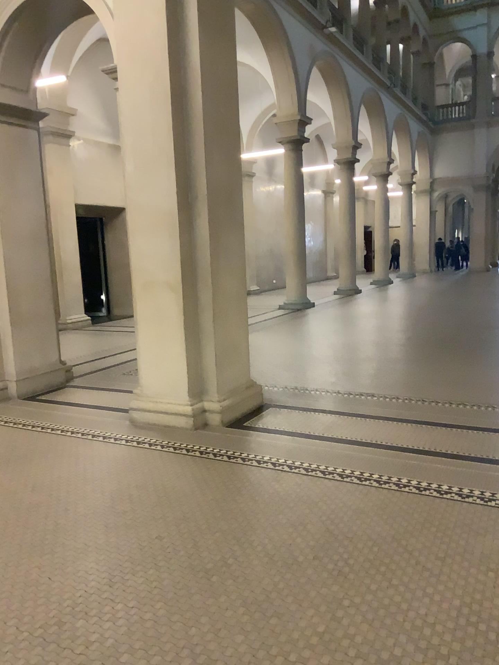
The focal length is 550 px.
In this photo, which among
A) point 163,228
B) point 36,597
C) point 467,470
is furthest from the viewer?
point 163,228

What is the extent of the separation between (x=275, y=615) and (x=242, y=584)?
256 millimetres

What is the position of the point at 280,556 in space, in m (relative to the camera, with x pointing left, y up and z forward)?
(-0.16, -1.15, 2.74)

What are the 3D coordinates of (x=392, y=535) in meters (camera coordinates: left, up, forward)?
(-0.76, -1.10, 2.89)

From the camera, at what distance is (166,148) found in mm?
4738

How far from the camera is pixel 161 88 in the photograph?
4727 mm

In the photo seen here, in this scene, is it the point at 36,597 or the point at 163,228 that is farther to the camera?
the point at 163,228

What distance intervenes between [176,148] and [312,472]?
2912mm

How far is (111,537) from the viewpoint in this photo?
298 centimetres

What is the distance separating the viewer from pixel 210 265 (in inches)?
194

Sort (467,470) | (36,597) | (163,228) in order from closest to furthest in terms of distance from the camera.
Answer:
(36,597), (467,470), (163,228)

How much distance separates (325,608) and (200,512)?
42.5 inches

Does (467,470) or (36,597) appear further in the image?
(467,470)

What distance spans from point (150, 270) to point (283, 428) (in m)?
1.80

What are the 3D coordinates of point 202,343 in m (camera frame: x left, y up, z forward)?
(0.41, -0.16, 4.89)

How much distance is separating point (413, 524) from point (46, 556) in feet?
6.36

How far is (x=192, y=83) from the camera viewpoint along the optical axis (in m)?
4.71

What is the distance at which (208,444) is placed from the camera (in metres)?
4.34

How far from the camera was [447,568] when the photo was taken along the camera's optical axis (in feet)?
8.48

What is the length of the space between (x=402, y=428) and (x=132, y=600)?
270 centimetres

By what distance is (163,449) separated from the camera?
169 inches

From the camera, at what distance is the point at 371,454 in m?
4.01

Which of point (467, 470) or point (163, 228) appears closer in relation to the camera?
point (467, 470)
